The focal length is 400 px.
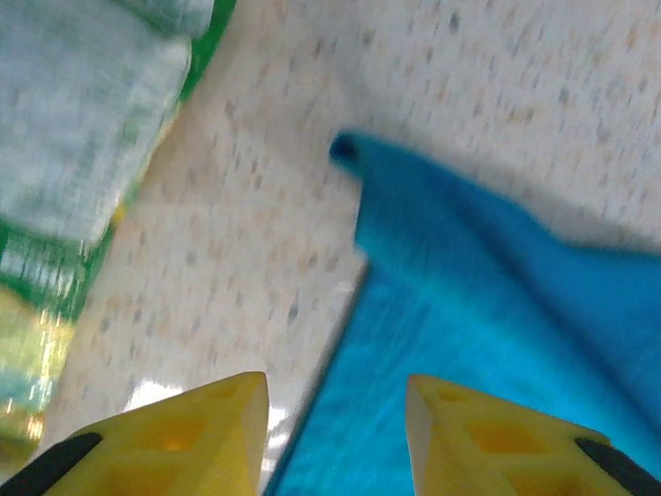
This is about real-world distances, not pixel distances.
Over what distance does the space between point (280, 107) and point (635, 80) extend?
118 millimetres

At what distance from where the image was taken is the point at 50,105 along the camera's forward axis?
3.57 inches

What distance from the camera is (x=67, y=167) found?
96 millimetres

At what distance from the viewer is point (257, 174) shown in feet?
0.41

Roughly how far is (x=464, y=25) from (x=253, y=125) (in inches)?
2.81

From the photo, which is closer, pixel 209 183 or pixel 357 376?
pixel 209 183

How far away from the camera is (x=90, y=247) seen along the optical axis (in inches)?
4.18

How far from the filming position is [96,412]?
139 mm

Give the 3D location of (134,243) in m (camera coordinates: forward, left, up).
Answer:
(0.126, 0.062, 0.001)

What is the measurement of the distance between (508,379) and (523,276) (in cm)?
4.3

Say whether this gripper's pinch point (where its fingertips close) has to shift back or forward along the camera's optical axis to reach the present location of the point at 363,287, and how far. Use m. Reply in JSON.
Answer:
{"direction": "forward", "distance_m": 0.046}

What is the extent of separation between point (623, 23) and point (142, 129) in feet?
0.49

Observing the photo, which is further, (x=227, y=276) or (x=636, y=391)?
(x=636, y=391)

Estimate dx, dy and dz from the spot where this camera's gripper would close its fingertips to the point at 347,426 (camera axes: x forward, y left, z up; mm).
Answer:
(59, -5, -33)

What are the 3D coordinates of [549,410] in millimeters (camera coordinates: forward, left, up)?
(159, -88, -65)

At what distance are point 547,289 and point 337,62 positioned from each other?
0.11 m

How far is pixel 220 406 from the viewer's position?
0.07 metres

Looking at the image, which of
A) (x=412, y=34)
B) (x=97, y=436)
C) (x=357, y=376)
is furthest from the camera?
(x=357, y=376)

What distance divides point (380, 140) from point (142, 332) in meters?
0.10

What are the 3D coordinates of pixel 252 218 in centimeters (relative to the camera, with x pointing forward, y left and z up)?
(12.8, 2.5, 0.9)

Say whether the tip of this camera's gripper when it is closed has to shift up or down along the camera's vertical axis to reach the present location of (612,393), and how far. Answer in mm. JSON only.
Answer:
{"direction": "down", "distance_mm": 23}

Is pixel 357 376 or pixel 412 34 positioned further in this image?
pixel 357 376

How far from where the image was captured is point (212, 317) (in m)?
0.14

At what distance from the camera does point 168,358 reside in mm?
137

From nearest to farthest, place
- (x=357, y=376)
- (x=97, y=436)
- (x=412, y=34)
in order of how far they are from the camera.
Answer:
1. (x=97, y=436)
2. (x=412, y=34)
3. (x=357, y=376)

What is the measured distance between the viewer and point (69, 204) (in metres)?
0.10

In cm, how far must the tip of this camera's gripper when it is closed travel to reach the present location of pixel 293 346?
5.0
